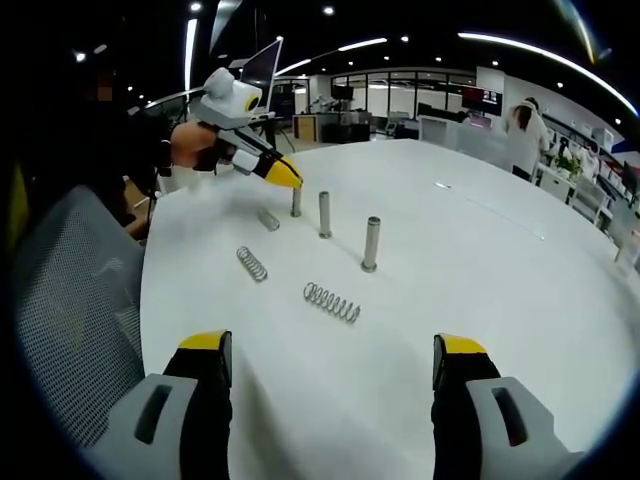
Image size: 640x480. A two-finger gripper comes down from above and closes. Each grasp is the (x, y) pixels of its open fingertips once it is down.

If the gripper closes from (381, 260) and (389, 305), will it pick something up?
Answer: No

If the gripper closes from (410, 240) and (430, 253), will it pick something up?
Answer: No

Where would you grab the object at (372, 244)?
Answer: [[350, 249], [391, 244]]

